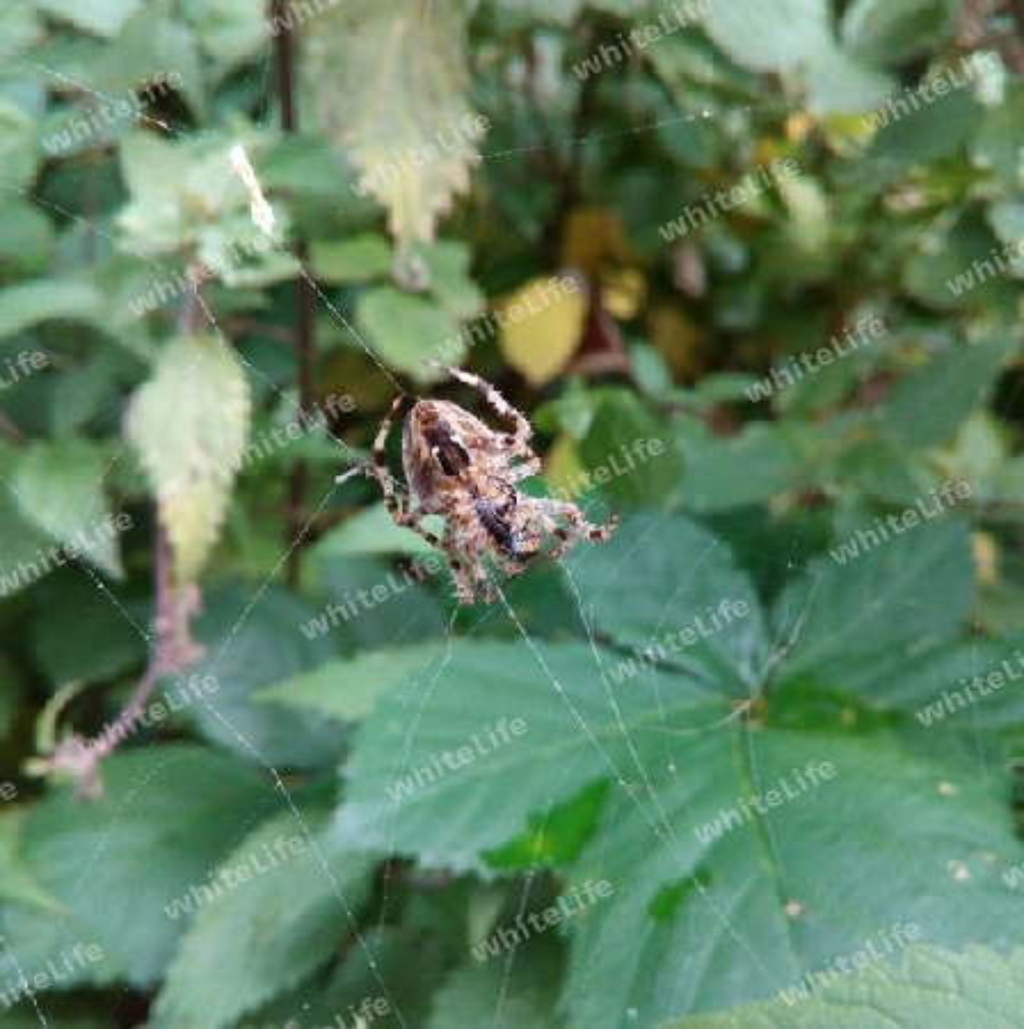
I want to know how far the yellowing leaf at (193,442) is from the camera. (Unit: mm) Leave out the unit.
276
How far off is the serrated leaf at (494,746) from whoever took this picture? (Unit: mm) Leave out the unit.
254
